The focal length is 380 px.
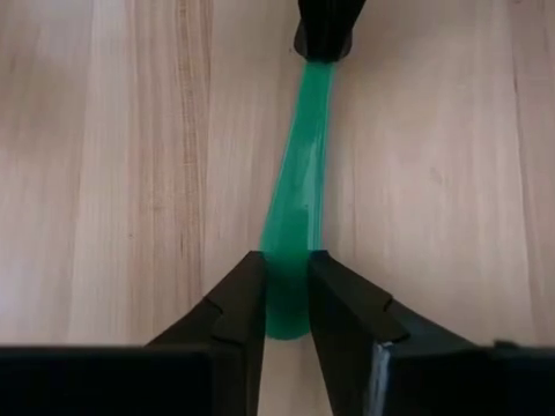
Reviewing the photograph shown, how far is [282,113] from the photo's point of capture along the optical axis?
11.7 cm

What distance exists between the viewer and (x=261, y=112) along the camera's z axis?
119mm

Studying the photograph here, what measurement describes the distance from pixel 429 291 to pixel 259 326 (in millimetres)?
51

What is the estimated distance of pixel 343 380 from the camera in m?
0.08

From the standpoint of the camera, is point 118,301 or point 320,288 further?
point 118,301

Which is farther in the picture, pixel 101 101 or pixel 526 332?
pixel 101 101

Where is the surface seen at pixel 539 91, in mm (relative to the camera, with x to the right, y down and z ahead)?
(74, -33, 112)

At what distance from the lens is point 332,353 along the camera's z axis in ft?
0.29

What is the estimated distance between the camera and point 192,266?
0.12 m

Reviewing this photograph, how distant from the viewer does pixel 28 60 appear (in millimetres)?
131

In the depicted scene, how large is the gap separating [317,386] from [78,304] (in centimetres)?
7.9

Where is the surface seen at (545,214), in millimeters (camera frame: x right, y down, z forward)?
(73, 2, 108)

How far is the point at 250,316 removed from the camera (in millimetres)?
69

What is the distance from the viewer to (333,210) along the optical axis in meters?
0.11

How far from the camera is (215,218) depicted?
0.384 ft

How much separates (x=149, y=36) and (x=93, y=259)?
0.255 ft

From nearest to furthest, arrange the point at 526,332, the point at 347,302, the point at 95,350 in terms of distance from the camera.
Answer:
1. the point at 95,350
2. the point at 347,302
3. the point at 526,332

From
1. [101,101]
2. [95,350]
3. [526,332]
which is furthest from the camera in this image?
[101,101]

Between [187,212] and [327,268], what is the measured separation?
1.94 inches

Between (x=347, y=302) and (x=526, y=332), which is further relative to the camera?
(x=526, y=332)

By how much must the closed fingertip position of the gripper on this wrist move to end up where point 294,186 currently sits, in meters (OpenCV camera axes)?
(0.002, -0.025, 0.001)

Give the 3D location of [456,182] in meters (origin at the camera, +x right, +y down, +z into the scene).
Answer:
(0.049, -0.007, 0.108)

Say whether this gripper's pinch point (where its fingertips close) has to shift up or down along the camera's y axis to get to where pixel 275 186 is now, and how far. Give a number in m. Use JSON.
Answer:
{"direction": "up", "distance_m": 0.025}

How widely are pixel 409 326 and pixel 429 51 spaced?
0.270ft

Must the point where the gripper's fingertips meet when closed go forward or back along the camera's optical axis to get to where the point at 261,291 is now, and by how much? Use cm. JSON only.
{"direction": "back", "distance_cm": 2.4}

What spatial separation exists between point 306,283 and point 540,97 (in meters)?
0.08

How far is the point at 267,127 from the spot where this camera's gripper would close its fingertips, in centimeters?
4.5
